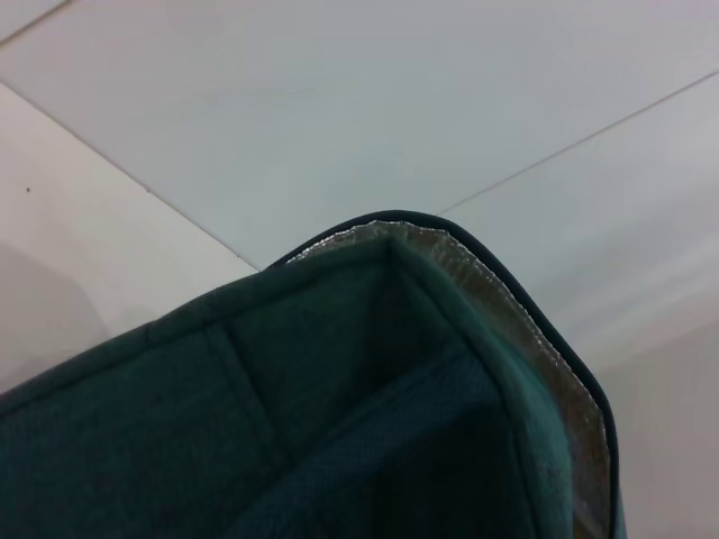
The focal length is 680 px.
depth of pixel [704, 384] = 57.1in
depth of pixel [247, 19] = 14.6in
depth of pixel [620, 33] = 19.1in
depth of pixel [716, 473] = 55.4in
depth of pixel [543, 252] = 31.0in
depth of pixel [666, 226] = 33.3in
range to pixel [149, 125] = 16.4in
